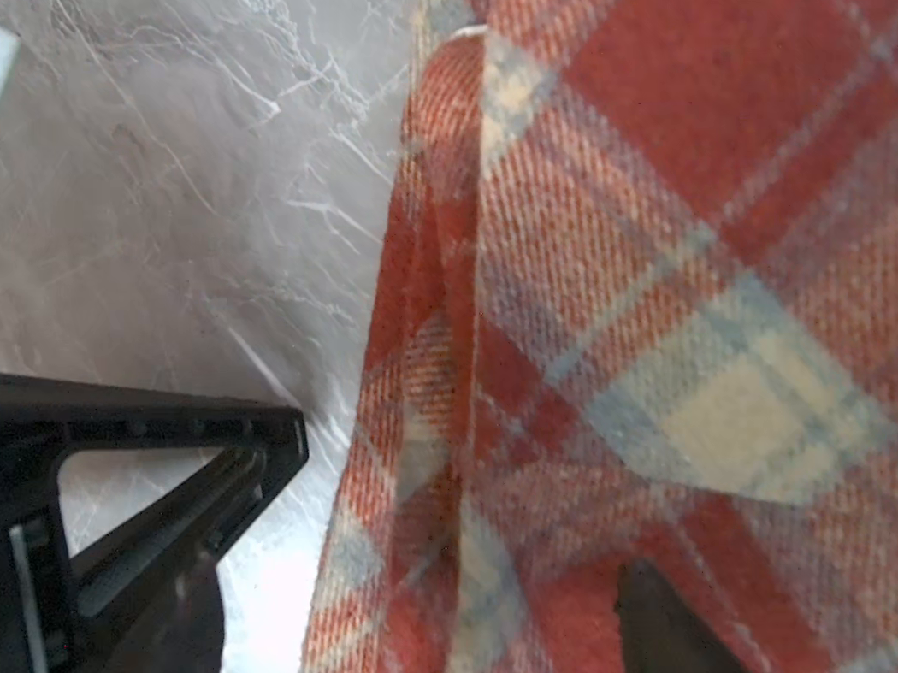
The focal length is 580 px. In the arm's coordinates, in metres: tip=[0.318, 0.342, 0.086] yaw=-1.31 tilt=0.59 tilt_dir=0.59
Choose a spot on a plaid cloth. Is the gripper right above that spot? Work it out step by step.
Plaid cloth: pixel (818, 321)
Where the gripper would land: (446, 513)
Error right in the picture ≈ 0.073 m
Error up in the picture ≈ 0.041 m
Picture right, in the arm's axes = (cos(yaw), sin(yaw)) = (cos(-1.31), sin(-1.31)) = (0.258, -0.966)
Picture up, in the arm's axes = (-sin(yaw), cos(yaw)) = (0.966, 0.258)
Move = error right × picture right + error up × picture up = 0.073 × (0.258, -0.966) + 0.041 × (0.966, 0.258) = (0.058, -0.060) m
Goal = tip + move = (0.318, 0.342) + (0.058, -0.060) = (0.376, 0.282) m
Distance to move = √(0.058² + (-0.060)²) = 0.083 m
Lined up (within 0.02 m)? 0.083 ≥ 0.02, so no
